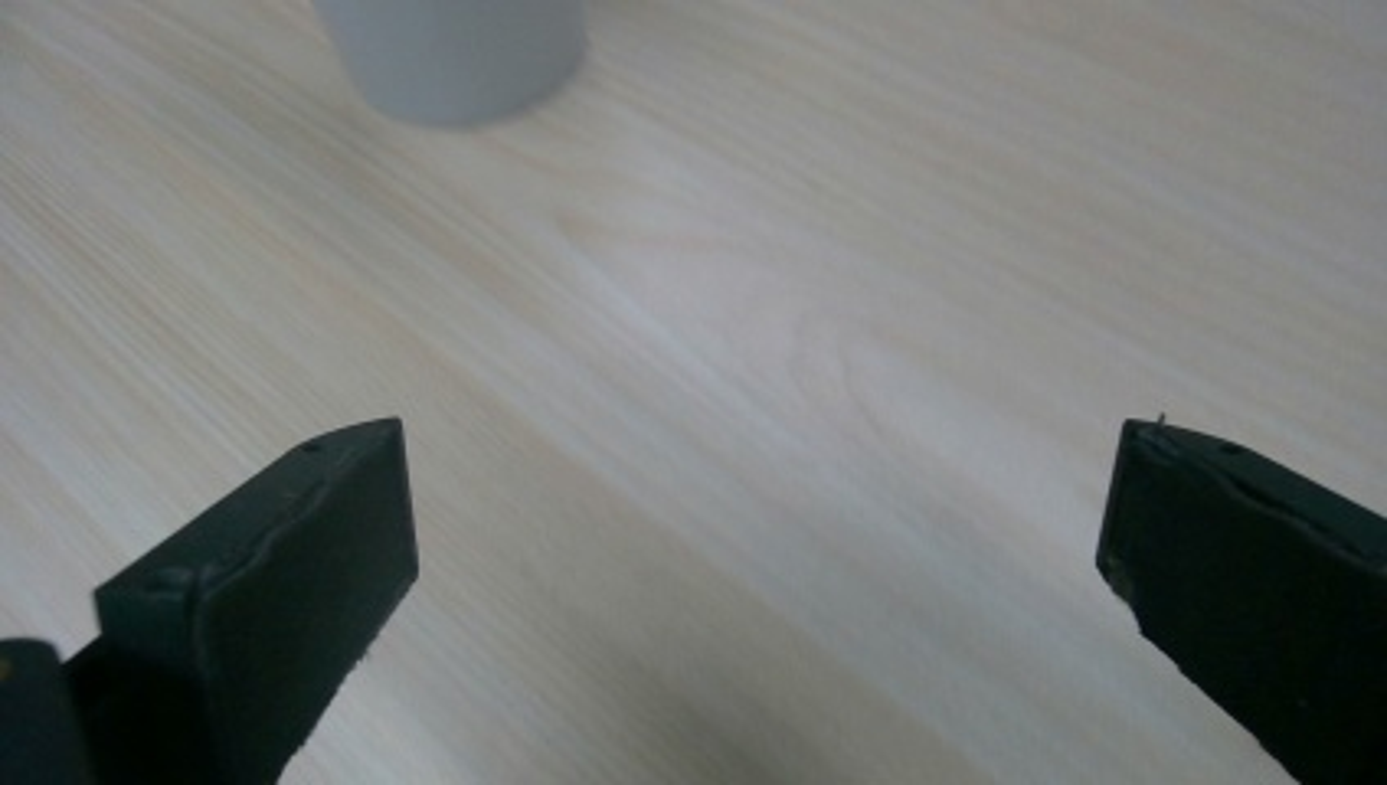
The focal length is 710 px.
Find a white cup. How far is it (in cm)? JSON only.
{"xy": [456, 60], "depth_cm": 20.6}
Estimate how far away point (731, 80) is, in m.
0.238
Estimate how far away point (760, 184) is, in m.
0.216
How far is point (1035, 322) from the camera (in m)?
0.195
